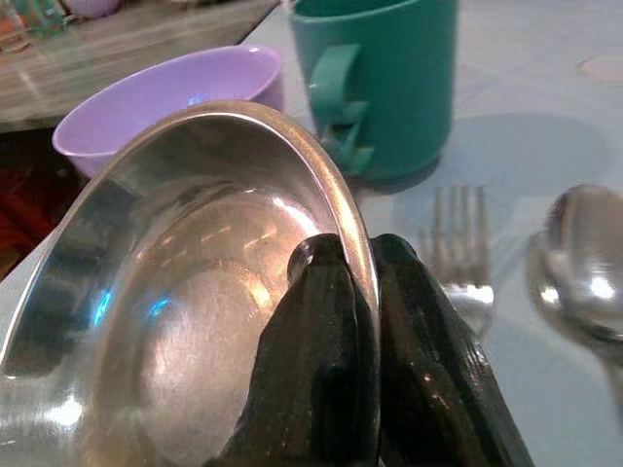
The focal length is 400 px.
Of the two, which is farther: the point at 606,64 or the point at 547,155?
the point at 606,64

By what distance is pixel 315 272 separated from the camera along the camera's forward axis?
7.3 centimetres

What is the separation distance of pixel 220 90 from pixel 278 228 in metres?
0.18

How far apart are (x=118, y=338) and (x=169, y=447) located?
53 mm

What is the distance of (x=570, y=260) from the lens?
146 millimetres

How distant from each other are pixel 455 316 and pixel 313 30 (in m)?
0.13

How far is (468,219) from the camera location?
176mm

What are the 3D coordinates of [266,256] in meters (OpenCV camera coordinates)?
(-0.015, 0.010, 0.133)

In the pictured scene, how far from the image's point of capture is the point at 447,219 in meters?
0.18

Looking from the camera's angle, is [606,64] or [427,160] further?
[606,64]

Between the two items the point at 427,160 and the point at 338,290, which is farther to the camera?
the point at 427,160

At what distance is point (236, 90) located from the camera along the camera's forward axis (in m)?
0.28

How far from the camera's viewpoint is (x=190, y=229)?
0.525 feet

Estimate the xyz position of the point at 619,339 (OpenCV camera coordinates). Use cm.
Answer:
(9.8, 3.6, 12.5)

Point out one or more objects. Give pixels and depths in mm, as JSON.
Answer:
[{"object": "shallow round stainless-steel dish", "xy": [186, 293], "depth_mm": 151}]

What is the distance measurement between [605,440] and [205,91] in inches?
11.10

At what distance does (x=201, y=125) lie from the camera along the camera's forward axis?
0.417 ft

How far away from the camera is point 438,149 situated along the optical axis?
0.611ft
